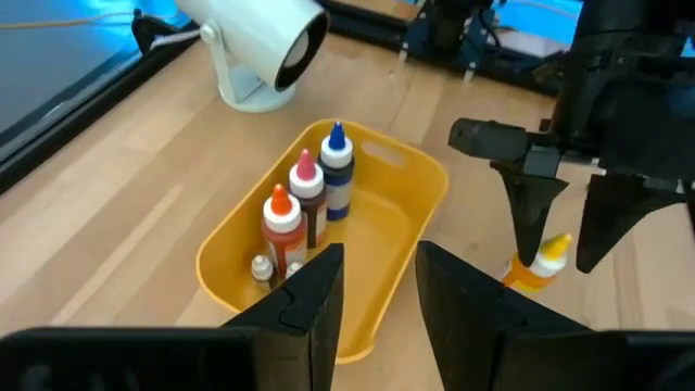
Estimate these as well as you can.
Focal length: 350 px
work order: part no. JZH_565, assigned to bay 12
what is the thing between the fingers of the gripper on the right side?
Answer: a small squeeze bottle
Please tell me the depth of the orange tray near (404, 198) as seen from the camera.
Answer: Around 37.3 centimetres.
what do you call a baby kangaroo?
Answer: a joey
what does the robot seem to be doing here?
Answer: sorting bottles into a tray
Give me the direct distance from the orange tray near (404, 198) to the surface at (389, 196).
Answer: Around 1.9 centimetres.
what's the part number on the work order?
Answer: the part number is JZH_565.
How far does the surface at (225, 234) lie from the point of view of this shot?
Answer: Around 27.3 centimetres.
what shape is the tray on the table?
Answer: it's a rectangle with rounded corners.
